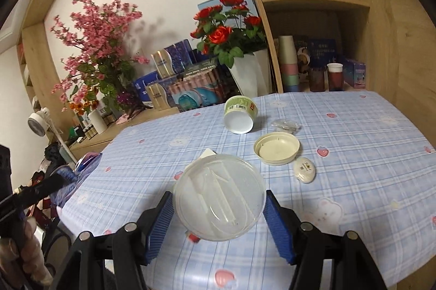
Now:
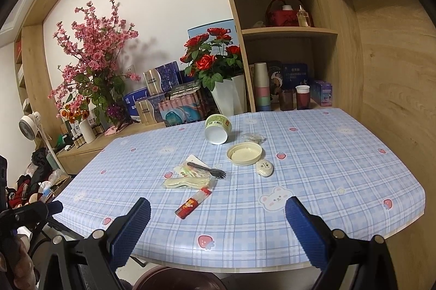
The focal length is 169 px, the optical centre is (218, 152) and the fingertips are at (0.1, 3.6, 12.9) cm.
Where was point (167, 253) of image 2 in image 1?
[175, 286]
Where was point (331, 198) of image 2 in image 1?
[384, 215]
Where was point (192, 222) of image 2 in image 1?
[208, 248]
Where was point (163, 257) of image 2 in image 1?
out of view
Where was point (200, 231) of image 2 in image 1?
[218, 263]
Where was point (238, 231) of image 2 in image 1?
[269, 266]
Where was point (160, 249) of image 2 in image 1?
[166, 280]
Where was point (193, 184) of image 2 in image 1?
[210, 191]
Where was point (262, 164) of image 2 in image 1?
[301, 165]
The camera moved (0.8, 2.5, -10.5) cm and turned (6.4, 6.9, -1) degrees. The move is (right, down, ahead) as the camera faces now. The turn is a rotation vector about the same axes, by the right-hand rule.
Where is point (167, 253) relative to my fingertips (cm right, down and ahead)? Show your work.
In image 1: (175, 286)
Lens distortion: too large to triangulate
Depth by eye ~ 24.5 cm
Right of the camera ~ -9.0 cm
Down from the camera ~ 17.5 cm
Offset = (right, down, depth) - fingertips = (-9.0, 17.5, 24.5) - (0.1, 3.6, 12.9) = (-9.1, 13.9, 11.6) cm
Is that point where the fingertips would close? no
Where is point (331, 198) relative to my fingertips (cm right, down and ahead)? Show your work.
In image 1: (384, 215)
Lens distortion: too large to triangulate
Depth by eye ~ 25.9 cm
Right of the camera ~ 21.3 cm
Down from the camera ~ 8.7 cm
Offset = (right, down, depth) - fingertips = (21.3, 8.7, 25.9) - (0.1, 3.6, 12.9) = (21.2, 5.1, 13.0) cm
Is that point where the fingertips would close? no
